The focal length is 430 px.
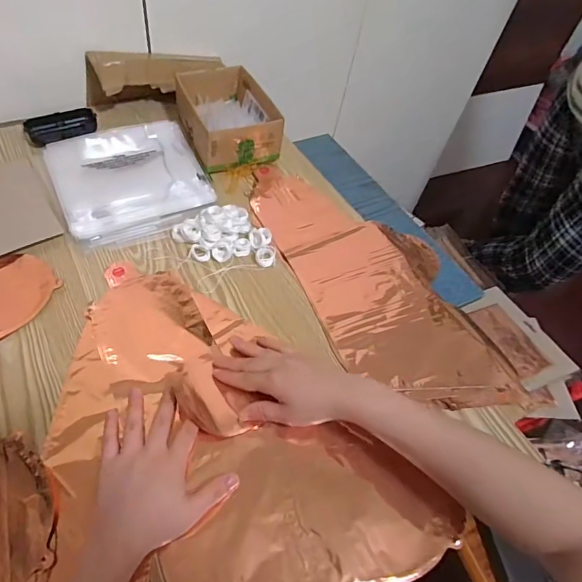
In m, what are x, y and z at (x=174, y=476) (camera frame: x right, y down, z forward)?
(-0.106, 0.167, 0.379)

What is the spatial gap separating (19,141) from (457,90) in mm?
1227

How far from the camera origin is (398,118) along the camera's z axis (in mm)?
1481

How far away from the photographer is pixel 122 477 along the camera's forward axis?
37.0 cm

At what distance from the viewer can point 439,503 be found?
416 millimetres

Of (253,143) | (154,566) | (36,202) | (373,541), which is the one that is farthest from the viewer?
(253,143)

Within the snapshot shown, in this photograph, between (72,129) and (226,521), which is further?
(72,129)

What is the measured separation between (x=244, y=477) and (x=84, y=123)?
60.8 centimetres

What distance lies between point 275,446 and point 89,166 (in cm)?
49.6

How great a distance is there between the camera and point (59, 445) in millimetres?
393

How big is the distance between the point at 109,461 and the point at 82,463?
0.03 meters

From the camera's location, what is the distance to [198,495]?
0.38m

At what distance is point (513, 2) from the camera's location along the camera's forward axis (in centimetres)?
118.1

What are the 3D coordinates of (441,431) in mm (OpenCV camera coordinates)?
(128, 122, 391)

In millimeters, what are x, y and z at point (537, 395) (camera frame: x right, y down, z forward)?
(406, 175, 774)

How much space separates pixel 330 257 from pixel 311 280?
49mm

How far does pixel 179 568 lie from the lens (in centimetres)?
35.6

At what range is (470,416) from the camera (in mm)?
486

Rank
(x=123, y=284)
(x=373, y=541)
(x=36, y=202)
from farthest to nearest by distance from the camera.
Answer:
(x=36, y=202)
(x=123, y=284)
(x=373, y=541)

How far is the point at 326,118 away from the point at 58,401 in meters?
0.93

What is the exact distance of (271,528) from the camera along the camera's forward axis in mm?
386

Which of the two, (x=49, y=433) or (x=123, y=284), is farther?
(x=123, y=284)
